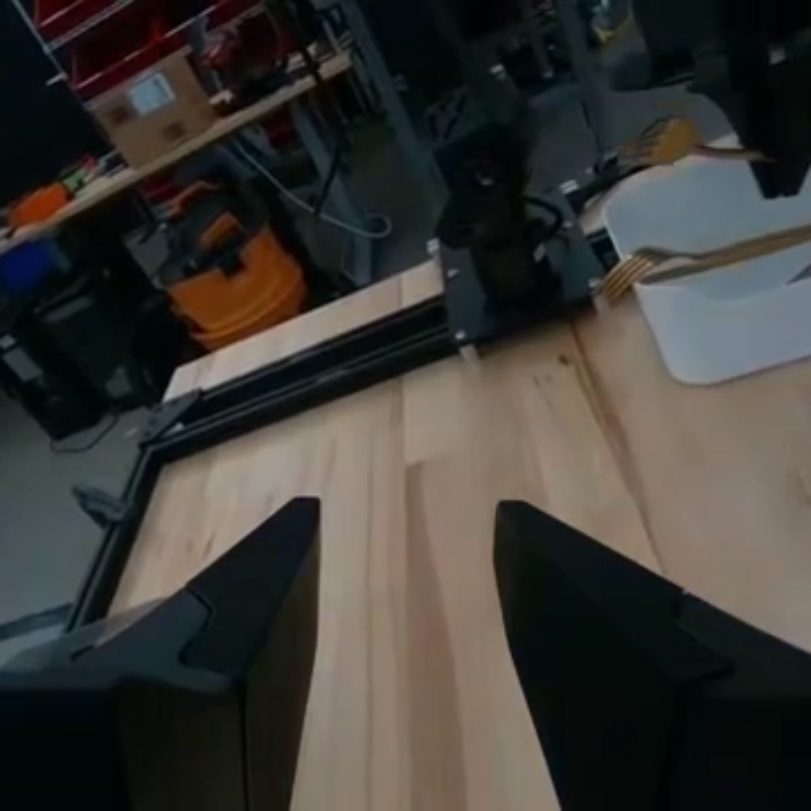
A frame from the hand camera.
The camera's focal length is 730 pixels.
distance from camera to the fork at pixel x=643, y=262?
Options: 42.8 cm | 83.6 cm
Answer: 42.8 cm
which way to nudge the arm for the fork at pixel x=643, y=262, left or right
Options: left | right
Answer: right
